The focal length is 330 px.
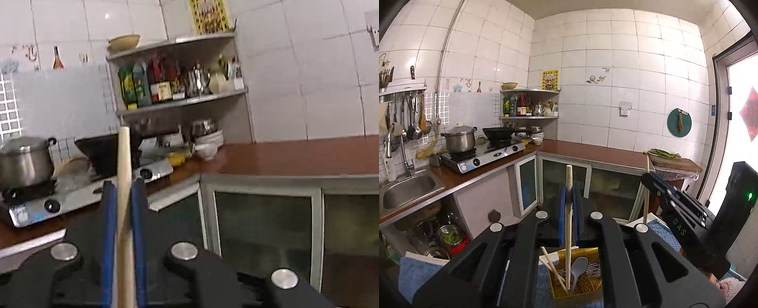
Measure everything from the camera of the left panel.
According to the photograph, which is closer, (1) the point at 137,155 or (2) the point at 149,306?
(2) the point at 149,306

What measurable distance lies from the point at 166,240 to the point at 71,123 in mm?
1638

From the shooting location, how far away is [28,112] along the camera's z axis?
142.2 centimetres

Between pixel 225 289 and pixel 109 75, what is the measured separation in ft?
6.008

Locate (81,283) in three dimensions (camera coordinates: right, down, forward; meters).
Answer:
(-0.025, 0.033, 0.073)

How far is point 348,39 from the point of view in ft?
4.508

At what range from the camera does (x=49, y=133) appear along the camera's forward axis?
1.512 meters

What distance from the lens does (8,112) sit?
4.383 ft

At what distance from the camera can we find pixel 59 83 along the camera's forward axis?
5.059 ft

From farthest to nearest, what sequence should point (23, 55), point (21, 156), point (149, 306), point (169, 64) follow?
point (169, 64) → point (23, 55) → point (21, 156) → point (149, 306)

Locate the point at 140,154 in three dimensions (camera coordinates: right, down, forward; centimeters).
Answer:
(-22.0, 0.4, 146.7)

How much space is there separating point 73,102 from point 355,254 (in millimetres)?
1500

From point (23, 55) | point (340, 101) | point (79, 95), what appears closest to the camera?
point (23, 55)

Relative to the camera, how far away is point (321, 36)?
146.1 cm

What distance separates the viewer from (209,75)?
1741 millimetres

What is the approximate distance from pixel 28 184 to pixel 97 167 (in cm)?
36.6

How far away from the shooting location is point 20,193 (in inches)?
41.52

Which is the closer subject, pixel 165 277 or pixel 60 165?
pixel 165 277

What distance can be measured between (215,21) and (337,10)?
2.483 ft

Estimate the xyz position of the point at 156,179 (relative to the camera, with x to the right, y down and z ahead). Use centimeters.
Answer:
(-13.9, 11.2, 138.6)

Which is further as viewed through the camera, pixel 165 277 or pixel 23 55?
pixel 23 55

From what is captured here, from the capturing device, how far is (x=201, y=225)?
1.462 metres

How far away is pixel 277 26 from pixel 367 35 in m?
0.501
